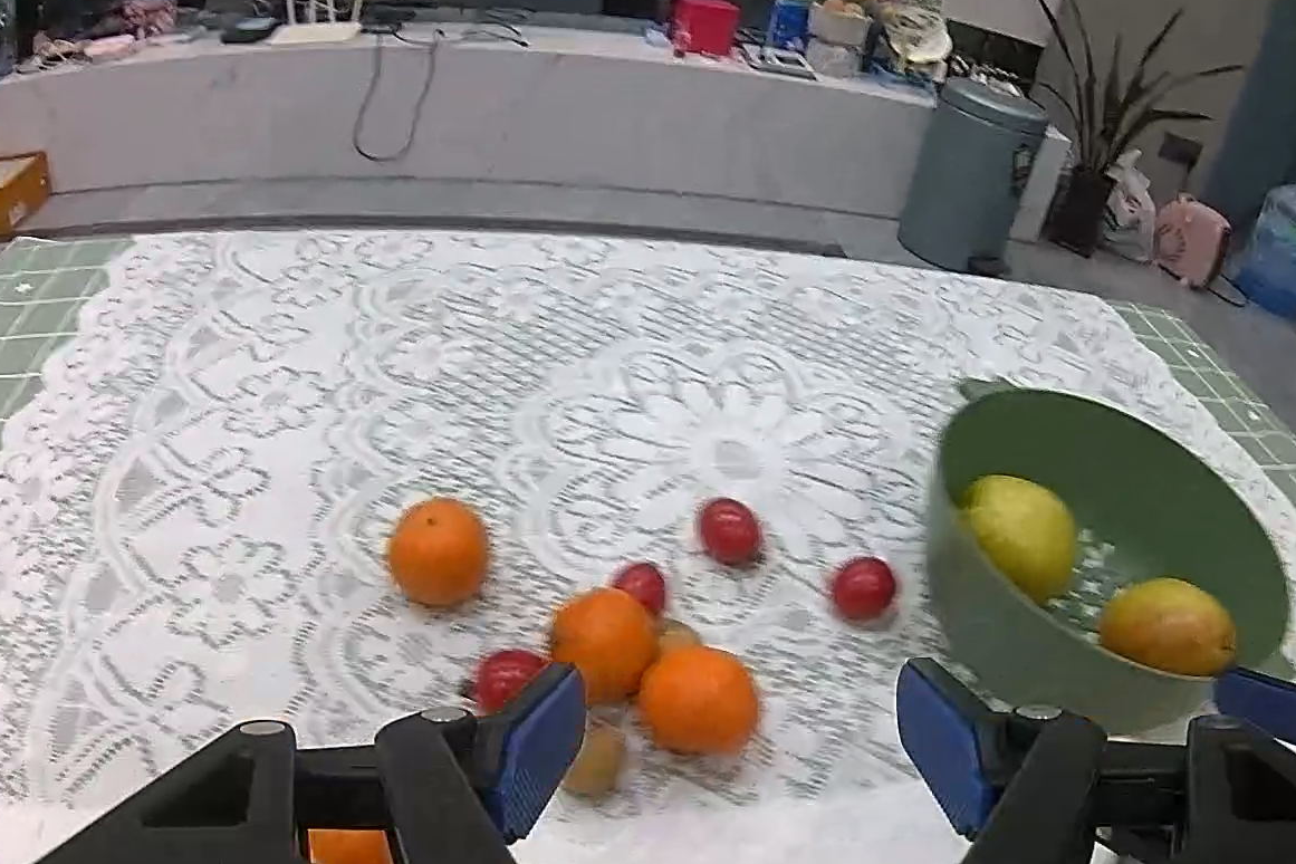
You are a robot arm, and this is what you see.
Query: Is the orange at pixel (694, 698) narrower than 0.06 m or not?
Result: Yes.
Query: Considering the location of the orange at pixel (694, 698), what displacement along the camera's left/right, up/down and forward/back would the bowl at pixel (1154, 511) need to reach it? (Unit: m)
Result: 0.253 m to the left, then 0.061 m down, then 0.139 m back.
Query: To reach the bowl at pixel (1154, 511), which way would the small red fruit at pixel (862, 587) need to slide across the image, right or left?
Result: Right.
